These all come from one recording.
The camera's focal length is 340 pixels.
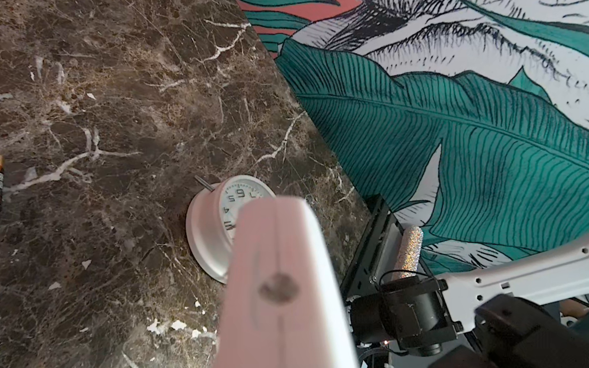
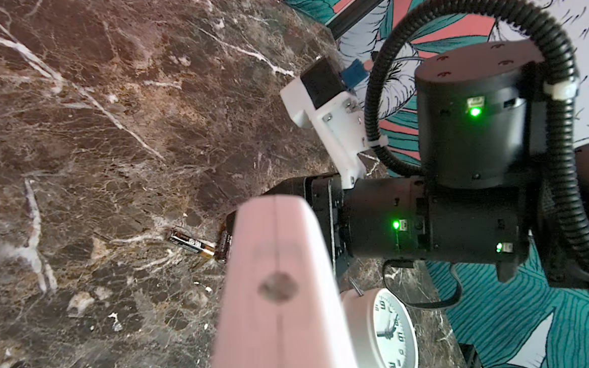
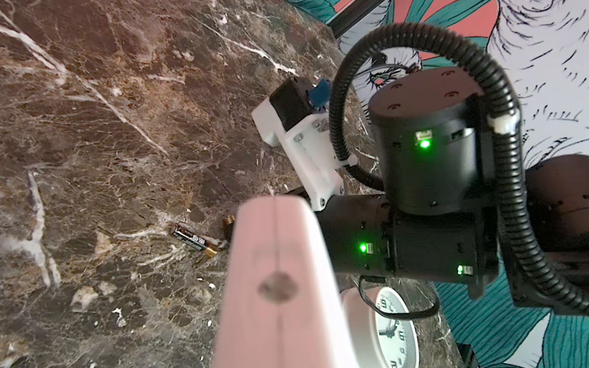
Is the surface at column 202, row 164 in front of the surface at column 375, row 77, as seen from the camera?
yep
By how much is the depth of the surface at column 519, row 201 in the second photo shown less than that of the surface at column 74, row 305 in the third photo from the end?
0.070 metres
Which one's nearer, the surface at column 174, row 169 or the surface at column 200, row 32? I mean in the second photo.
the surface at column 174, row 169
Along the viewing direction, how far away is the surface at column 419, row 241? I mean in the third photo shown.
0.211 metres
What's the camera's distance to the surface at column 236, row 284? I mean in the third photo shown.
0.064 metres
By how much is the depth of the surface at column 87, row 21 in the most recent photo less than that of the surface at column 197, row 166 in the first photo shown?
0.124 metres
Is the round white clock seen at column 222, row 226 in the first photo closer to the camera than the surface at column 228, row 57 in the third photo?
yep
